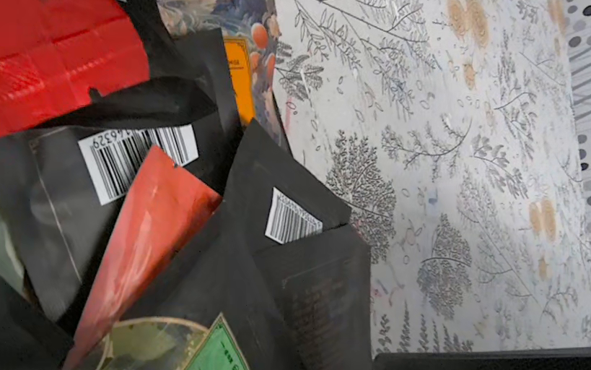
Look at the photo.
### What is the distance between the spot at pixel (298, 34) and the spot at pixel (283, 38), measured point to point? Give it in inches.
0.4

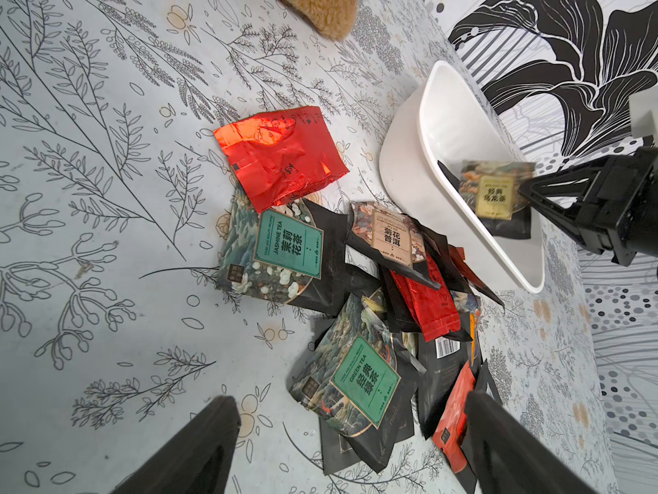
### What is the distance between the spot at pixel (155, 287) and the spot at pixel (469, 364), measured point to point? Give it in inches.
10.7

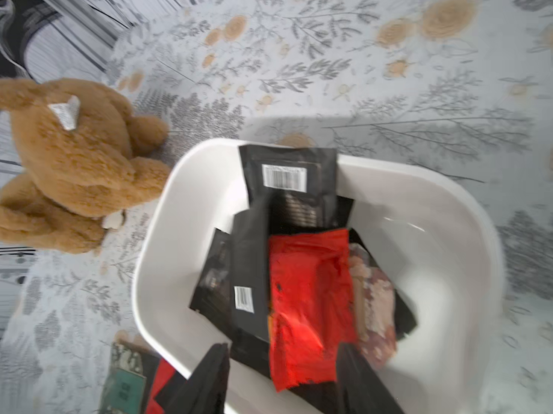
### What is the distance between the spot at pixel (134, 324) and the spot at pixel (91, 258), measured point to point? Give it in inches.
5.7

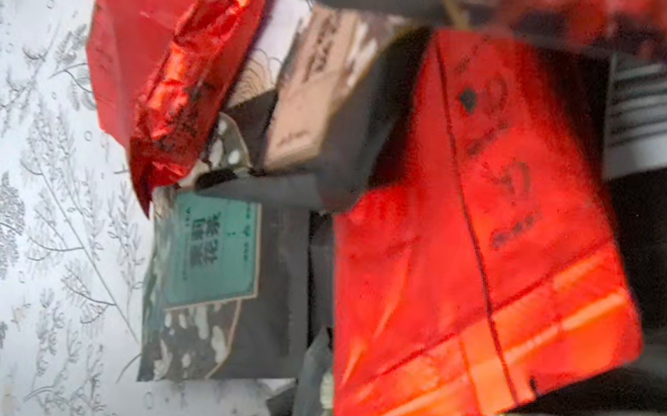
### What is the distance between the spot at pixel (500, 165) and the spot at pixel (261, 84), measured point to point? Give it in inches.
5.1

